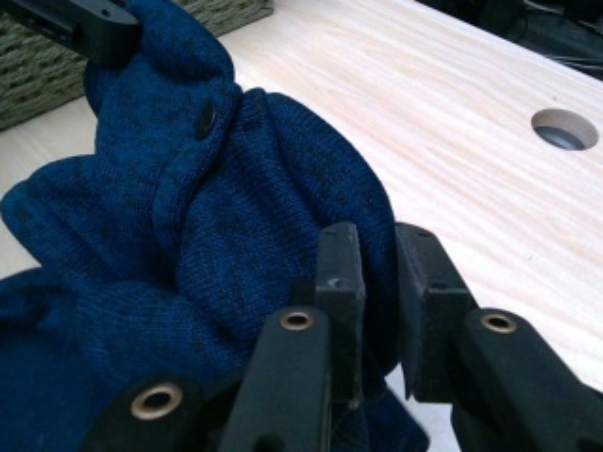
Give the depth of pixel (568,95) relative to the camera.
[1] 122.0 centimeters
[2] 32.4 centimeters
[3] 62.9 centimeters
[4] 236.5 centimeters
Answer: [2]
Give me the range from the camera to pixel (287,281).
[1] 35.4 centimeters
[2] 10.3 centimeters
[3] 19.1 centimeters
Answer: [2]
So how far is pixel (436,183) from the cloth at (168,234)?
[1] 13.4 centimeters
[2] 20.6 centimeters
[3] 8.7 centimeters
[4] 31.7 centimeters
Answer: [2]
How far from pixel (568,95) is pixel (545,112)?
[1] 3.2 centimeters
[2] 1.9 centimeters
Answer: [1]
Is the cloth at (168,234) nearer the camera than pixel (483,322) is?
[1] No
[2] Yes
Answer: [1]
At what distance from the camera does pixel (247,324) appear?
[1] 4.5 centimeters
[2] 20.7 centimeters
[3] 9.6 centimeters
Answer: [3]
Tell me how far into the scene pixel (545,112) sits, measured from the camera.
[1] 31.6 centimeters
[2] 10.5 centimeters
[3] 18.2 centimeters
[4] 54.7 centimeters
Answer: [1]
